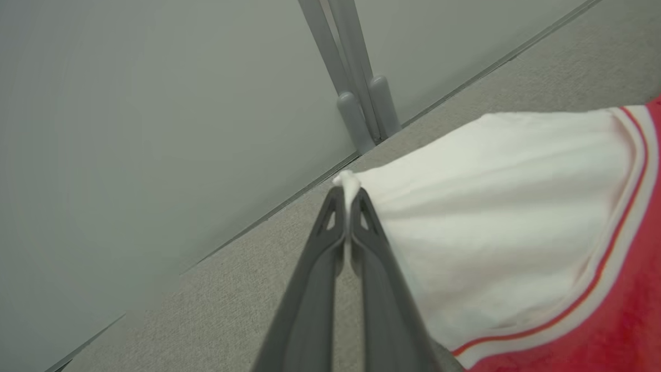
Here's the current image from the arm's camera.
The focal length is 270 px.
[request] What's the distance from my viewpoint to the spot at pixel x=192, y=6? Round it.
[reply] 34 centimetres
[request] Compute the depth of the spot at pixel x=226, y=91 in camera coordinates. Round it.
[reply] 43 centimetres
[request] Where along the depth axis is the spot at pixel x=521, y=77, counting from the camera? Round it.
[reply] 26 centimetres
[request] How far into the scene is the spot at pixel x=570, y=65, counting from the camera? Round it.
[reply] 24 centimetres
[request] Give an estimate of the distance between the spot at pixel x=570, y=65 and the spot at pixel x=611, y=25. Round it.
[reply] 8 centimetres
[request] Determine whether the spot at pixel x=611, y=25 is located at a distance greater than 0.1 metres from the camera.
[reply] yes
